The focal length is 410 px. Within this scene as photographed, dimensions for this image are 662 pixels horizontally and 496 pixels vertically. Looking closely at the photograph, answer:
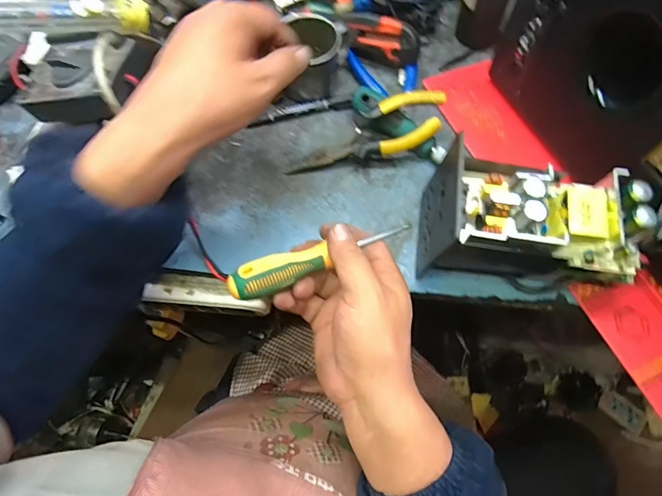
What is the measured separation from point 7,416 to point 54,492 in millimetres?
74

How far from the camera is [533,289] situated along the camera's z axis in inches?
14.08

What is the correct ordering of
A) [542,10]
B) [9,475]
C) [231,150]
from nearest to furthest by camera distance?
[9,475] → [542,10] → [231,150]

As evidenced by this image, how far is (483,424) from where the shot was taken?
1.059 metres

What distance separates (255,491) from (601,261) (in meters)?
0.299

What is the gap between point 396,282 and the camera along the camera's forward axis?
31.2 cm

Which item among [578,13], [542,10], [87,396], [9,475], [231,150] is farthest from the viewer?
[87,396]

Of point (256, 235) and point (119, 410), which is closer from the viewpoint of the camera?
point (256, 235)

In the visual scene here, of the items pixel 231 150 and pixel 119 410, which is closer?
pixel 231 150

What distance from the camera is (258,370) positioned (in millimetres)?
537

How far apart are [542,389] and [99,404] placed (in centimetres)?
116.0

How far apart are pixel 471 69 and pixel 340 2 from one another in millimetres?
167

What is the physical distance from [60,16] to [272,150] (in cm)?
20.0

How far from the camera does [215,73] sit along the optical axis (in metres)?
0.262

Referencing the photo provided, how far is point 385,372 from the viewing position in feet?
0.905

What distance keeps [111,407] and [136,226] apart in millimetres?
984

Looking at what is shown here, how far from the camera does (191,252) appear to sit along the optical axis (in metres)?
0.395

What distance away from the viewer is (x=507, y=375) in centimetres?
106.3

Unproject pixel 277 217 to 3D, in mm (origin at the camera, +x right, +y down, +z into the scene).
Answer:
(-52, -30, 408)

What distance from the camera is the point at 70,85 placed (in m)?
0.380

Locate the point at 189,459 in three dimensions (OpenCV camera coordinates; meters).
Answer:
(-0.091, 0.136, 0.268)

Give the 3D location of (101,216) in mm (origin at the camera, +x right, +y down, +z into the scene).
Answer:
(-140, -19, 258)

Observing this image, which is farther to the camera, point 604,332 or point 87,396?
point 87,396
